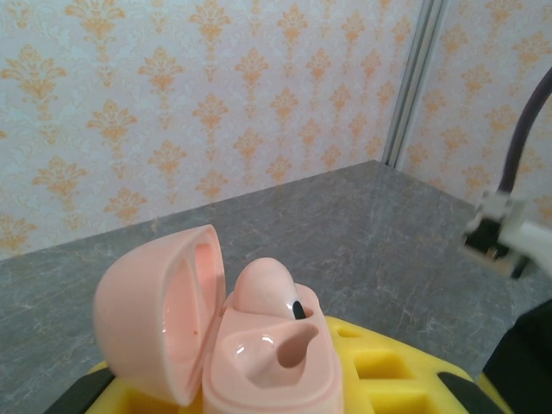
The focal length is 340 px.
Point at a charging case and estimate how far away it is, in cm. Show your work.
Location: (259, 366)
Opposite edges: (94, 319), (324, 319)
Size in pixels = 324 - 94 = 230 px
Real size ~ 4.4 cm
Distance = focal length * real size / size in pixels = 340 * 4.4 / 230 = 6.5 cm
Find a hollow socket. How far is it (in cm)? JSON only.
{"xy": [259, 349], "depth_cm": 6.4}
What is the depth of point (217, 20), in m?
0.46
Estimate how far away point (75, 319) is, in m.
0.36
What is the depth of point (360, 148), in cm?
78.7
